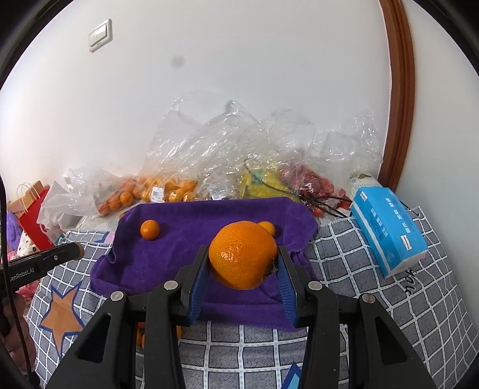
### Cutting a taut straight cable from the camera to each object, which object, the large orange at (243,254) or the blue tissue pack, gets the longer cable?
the blue tissue pack

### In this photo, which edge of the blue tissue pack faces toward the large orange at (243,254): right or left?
left

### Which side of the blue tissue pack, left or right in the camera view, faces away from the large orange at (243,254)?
right

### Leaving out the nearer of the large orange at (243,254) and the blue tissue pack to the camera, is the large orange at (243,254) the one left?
no

